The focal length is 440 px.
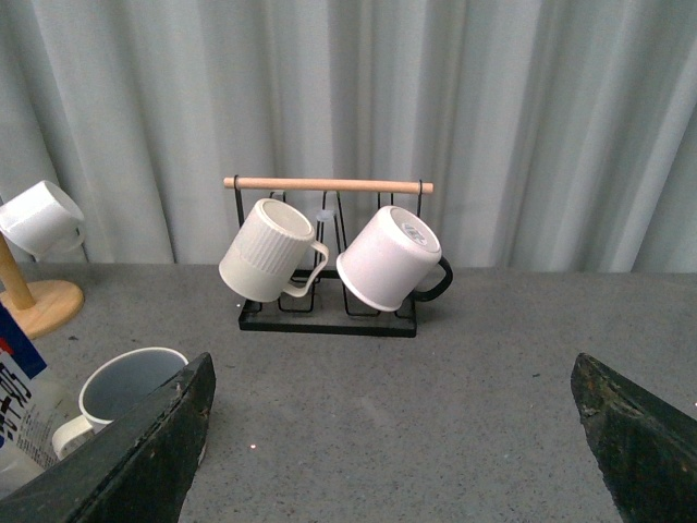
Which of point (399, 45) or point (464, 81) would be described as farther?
point (464, 81)

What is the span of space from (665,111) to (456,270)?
1.150ft

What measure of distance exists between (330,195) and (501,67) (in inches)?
10.94

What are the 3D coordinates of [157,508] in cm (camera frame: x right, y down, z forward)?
(-3.4, 4.2, 7.5)

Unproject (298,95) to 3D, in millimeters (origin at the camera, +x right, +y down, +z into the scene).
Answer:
(-67, -230, 580)

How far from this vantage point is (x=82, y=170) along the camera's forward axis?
617 mm

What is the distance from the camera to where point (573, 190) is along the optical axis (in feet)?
2.08

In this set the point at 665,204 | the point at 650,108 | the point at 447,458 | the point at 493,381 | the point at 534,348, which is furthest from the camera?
the point at 665,204

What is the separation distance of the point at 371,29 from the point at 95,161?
0.41m

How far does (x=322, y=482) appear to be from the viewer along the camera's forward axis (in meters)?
0.38

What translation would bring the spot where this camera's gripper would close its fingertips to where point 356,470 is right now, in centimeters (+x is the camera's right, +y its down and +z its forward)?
(-0.1, 15.9, 28.5)

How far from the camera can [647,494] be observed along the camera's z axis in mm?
77

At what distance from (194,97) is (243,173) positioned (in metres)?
0.12

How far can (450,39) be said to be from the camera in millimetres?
561

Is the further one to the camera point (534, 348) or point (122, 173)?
point (122, 173)

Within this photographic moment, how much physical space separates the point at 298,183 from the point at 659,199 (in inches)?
21.63

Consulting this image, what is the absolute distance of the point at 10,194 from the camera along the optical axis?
615mm

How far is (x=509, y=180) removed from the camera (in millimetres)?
628

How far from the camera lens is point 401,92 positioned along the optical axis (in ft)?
1.91

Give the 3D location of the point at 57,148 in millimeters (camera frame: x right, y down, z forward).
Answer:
(-415, -168, 611)

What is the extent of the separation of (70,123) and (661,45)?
0.77 meters

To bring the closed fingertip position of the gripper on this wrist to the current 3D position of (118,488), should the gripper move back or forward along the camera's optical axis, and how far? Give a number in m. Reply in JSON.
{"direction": "back", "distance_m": 0.036}

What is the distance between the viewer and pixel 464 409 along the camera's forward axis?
0.45m

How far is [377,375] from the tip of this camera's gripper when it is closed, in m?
0.40

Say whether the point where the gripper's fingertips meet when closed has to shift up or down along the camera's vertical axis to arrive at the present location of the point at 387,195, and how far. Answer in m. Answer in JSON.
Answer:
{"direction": "up", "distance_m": 0.113}

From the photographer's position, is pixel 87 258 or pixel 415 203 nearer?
pixel 415 203

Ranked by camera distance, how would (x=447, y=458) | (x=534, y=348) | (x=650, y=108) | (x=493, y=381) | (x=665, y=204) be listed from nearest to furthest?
(x=447, y=458), (x=493, y=381), (x=534, y=348), (x=650, y=108), (x=665, y=204)
